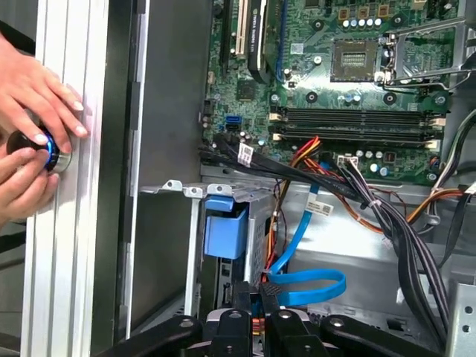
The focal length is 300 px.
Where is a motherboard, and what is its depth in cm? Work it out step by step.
Location: (301, 70)
Opposite edges: (207, 76), (449, 94)
Size in the image = sqrt((449 - 207)^2 + (94 - 76)^2) = 243 px
Real size ≈ 24.3 cm
Distance from the camera = focal length * real size / size in the image = 300 * 24.3 / 243 = 30.0 cm
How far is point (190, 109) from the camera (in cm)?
30.4
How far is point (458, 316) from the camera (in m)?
0.152
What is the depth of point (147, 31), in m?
0.194
